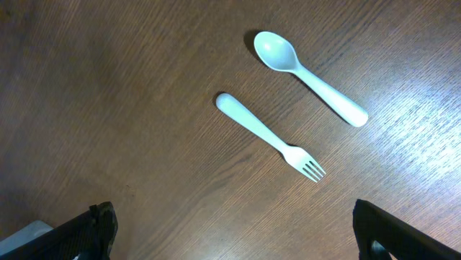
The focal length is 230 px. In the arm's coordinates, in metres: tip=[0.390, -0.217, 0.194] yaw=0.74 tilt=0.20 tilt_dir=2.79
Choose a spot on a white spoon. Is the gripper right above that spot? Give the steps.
White spoon: at (274, 49)
Going straight down, the gripper lands at: (244, 118)
Gap right in the picture ≈ 0.032 m
Gap up in the picture ≈ 0.079 m
Picture right, in the arm's axes = (cos(yaw), sin(yaw)) = (cos(0.74), sin(0.74)) = (0.738, 0.674)
Picture up, in the arm's axes = (-sin(yaw), cos(yaw)) = (-0.674, 0.738)
Move = gap right × picture right + gap up × picture up = 0.032 × (0.738, 0.674) + 0.079 × (-0.674, 0.738) = (-0.030, 0.080) m
New position = tip + move = (0.390, -0.217) + (-0.030, 0.080) = (0.360, -0.137) m
Distance to move = √((-0.030)² + 0.080²) = 0.085 m
Lined up (within 0.02 m)? 0.085 ≥ 0.02, so no
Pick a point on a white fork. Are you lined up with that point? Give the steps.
White fork: at (297, 156)
Going straight down, the gripper lands at: (244, 118)
Gap right in the picture ≈ 0.066 m
Gap up in the picture ≈ -0.047 m
Picture right, in the arm's axes = (cos(yaw), sin(yaw)) = (cos(0.74), sin(0.74)) = (0.738, 0.674)
Picture up, in the arm's axes = (-sin(yaw), cos(yaw)) = (-0.674, 0.738)
Move = gap right × picture right + gap up × picture up = 0.066 × (0.738, 0.674) + (-0.047) × (-0.674, 0.738) = (0.080, 0.010) m
New position = tip + move = (0.390, -0.217) + (0.080, 0.010) = (0.470, -0.207) m
Distance to move = √(0.080² + 0.010²) = 0.081 m
Lined up (within 0.02 m)? 0.081 ≥ 0.02, so no
